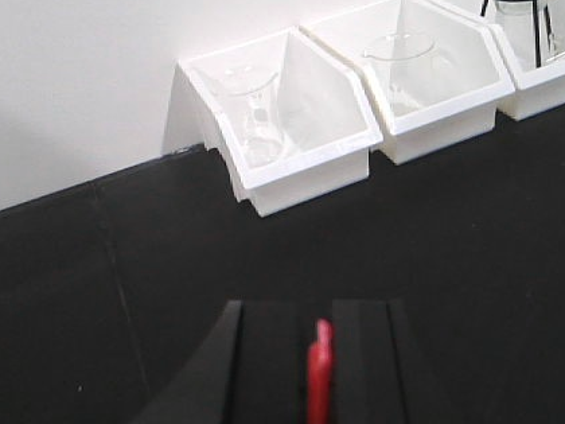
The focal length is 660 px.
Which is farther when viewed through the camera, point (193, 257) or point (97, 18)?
point (97, 18)

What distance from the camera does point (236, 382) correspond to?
9.6cm

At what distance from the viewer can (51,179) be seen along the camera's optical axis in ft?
2.658

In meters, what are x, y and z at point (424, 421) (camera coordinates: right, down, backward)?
(0.018, 0.027, -0.087)

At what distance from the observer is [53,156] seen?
2.611 ft

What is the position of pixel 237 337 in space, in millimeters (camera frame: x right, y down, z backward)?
(-7, 20, -107)

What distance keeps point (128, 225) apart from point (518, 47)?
48.3cm

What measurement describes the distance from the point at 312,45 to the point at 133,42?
0.205 metres

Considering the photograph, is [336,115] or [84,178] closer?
[336,115]

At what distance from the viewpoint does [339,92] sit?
70.2 centimetres

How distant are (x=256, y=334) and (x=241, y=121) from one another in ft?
2.306

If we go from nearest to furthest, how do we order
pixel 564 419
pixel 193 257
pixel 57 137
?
pixel 564 419 → pixel 193 257 → pixel 57 137

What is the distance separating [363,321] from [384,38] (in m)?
0.798

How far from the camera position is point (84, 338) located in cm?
59.7

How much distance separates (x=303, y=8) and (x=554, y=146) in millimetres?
344

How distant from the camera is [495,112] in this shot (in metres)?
0.774

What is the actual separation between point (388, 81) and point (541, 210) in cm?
29.9

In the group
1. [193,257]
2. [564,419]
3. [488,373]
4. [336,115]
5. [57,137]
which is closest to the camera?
[564,419]

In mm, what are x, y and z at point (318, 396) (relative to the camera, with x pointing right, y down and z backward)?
(5, 26, -94)

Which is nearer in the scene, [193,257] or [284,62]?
[193,257]

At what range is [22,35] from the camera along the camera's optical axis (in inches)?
28.30

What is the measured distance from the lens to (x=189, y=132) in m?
0.844

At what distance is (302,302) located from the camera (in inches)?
22.77
